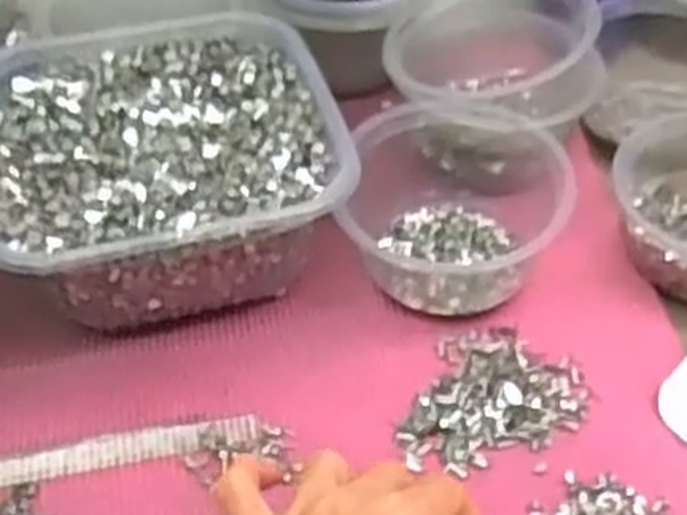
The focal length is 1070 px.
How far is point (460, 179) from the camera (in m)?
0.516
